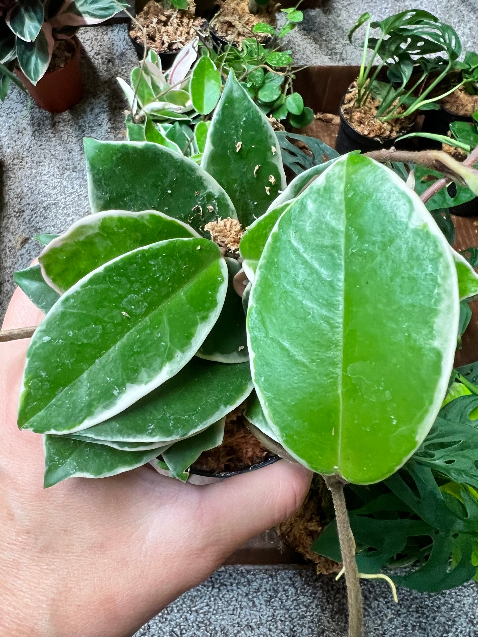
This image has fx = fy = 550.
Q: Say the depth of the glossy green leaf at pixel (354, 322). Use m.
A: 0.177 metres.
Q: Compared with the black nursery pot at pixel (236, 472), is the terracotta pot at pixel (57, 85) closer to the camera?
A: No.
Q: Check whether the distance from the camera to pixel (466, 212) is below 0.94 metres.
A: Yes.
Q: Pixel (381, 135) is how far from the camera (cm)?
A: 50.9 centimetres.
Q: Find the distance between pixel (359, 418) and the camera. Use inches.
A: 7.0 inches.
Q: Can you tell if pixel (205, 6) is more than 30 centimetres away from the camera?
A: Yes.
